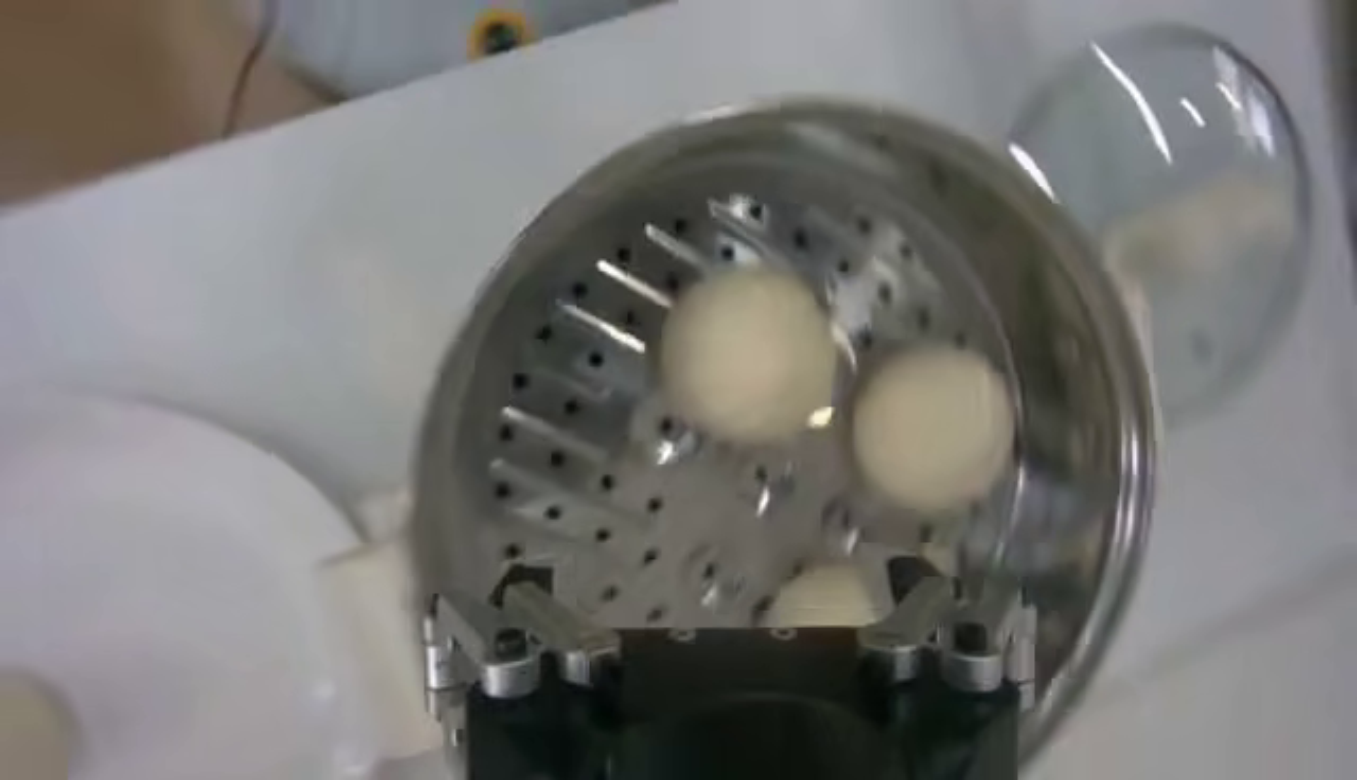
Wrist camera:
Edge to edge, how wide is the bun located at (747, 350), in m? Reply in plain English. The real-world width of the bun located at (747, 350) is close to 0.075 m.
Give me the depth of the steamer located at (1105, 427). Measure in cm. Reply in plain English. The steamer located at (1105, 427) lies at roughly 30.6 cm from the camera.
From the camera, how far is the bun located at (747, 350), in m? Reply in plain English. The distance between the lens and the bun located at (747, 350) is 0.281 m.
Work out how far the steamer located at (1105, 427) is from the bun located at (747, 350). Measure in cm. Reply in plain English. The steamer located at (1105, 427) and the bun located at (747, 350) sit about 16.4 cm from each other.
